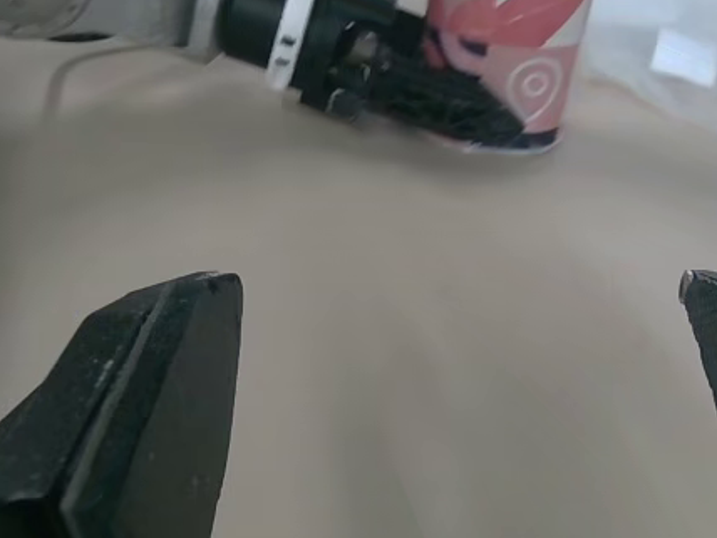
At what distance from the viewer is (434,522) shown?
6.31 inches

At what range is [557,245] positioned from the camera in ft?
0.817

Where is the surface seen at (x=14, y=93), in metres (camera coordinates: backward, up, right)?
(-0.298, 0.079, -0.155)

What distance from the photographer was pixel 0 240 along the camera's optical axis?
22.4 centimetres

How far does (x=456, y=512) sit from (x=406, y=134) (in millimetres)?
188

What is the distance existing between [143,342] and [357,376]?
12.6 centimetres

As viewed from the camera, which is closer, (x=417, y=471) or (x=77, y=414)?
(x=77, y=414)

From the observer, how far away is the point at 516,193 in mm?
275

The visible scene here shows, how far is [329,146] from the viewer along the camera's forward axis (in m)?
0.291

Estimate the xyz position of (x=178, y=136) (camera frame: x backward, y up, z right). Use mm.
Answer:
(-286, 58, -78)

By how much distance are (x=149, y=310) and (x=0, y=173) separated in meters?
0.212

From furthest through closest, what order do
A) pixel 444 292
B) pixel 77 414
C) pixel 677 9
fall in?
pixel 677 9
pixel 444 292
pixel 77 414

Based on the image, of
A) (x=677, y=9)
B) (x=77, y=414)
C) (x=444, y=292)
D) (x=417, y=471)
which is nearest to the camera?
(x=77, y=414)

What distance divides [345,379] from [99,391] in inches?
5.16

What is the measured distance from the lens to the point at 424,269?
232 mm

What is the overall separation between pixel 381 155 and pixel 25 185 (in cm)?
14.1

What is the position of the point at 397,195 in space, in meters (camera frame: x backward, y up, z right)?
(-0.266, 0.030, 0.016)

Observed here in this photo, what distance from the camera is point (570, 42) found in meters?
0.265

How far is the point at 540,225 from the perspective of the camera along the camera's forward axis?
25.9cm

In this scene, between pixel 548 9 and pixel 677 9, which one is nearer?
pixel 548 9

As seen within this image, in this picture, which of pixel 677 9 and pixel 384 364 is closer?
pixel 384 364

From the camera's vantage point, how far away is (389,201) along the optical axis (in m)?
0.263

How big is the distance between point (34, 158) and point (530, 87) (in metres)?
0.204
